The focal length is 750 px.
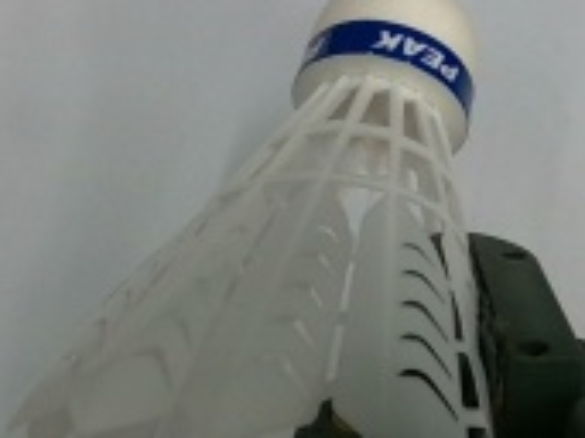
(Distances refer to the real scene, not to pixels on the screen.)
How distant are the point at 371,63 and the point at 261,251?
0.038 meters

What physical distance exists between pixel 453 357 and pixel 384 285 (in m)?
0.012

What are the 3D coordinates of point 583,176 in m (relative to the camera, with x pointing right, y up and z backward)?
(0.066, 0.010, -0.162)

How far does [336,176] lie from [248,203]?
0.040 feet

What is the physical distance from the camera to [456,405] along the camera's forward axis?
2.99 inches

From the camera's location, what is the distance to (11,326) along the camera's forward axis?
0.165 m

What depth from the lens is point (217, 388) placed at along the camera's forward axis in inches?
3.54

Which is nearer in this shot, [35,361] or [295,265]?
[295,265]

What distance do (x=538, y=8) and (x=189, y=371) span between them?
127 mm

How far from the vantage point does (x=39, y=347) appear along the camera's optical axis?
0.537 feet

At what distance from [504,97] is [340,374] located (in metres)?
0.109

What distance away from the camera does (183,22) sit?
0.590ft

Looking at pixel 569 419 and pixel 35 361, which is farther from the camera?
pixel 35 361

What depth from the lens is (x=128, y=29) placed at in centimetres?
18.0

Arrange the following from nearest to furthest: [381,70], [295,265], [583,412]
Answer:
[583,412] < [295,265] < [381,70]

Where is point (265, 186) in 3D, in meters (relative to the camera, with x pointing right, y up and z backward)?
(-0.003, 0.004, -0.098)

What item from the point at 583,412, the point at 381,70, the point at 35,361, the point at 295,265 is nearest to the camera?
the point at 583,412

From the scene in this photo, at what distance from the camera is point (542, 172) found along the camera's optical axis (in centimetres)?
16.3

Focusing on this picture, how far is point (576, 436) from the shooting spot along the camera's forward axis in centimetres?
6.9

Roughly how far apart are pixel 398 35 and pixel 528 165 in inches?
2.39

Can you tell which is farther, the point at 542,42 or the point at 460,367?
the point at 542,42

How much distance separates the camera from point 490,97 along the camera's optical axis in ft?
0.553

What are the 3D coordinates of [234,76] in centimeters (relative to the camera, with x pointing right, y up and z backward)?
(-1.2, 3.2, -17.5)
